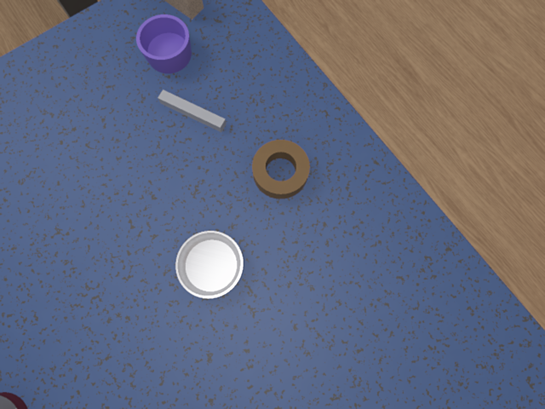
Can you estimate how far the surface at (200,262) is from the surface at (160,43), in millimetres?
256
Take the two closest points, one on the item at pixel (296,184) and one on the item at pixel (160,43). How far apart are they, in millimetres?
136
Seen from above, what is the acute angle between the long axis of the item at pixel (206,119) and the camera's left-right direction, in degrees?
27
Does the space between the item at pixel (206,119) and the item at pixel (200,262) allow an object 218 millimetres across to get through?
no
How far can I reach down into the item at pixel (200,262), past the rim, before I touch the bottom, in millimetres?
12
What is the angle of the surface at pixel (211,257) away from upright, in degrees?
90
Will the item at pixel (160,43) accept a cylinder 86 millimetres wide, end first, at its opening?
no
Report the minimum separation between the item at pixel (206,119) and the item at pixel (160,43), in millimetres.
26
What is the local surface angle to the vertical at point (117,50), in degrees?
90
